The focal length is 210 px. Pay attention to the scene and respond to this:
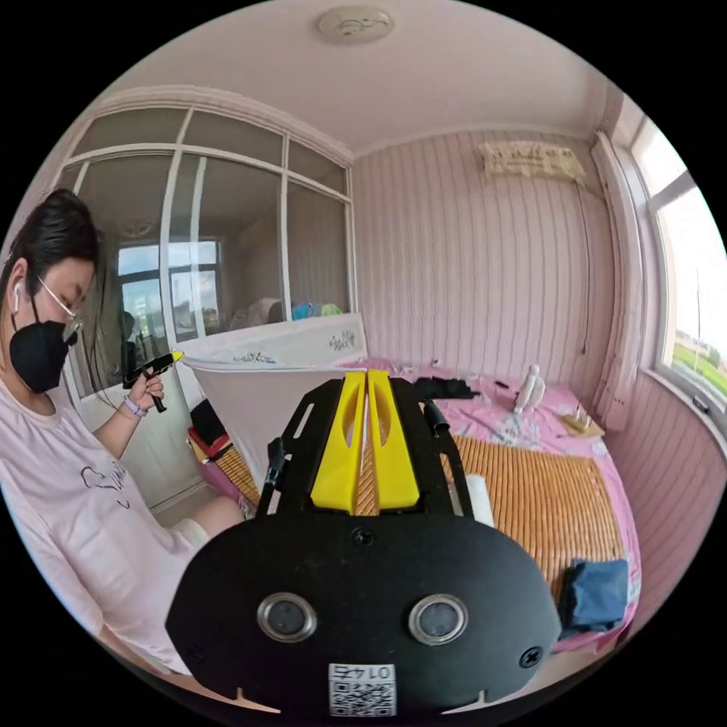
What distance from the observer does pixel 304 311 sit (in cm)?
203.6

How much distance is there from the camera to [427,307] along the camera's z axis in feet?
6.977

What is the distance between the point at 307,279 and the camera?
198.7 centimetres

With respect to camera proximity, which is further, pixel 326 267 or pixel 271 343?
pixel 326 267

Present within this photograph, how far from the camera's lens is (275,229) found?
4.869ft

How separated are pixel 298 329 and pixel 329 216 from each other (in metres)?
1.329

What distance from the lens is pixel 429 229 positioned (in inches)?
70.77

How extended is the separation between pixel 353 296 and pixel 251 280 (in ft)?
4.182

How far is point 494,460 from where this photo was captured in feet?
3.030

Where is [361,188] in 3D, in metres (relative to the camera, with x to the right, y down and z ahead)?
(-0.029, -2.093, 1.930)

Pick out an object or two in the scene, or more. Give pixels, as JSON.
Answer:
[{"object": "white cotton short-sleeve shirt", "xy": [250, 394]}, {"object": "bed", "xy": [545, 485]}]

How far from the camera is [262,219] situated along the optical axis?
137.0 cm

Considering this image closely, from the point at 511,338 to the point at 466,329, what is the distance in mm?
470

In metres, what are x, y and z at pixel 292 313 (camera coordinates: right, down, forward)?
(-0.673, -0.532, 1.898)

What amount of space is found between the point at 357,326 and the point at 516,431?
1.950m

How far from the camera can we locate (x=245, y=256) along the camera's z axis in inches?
54.08

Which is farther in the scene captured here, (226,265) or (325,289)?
(325,289)
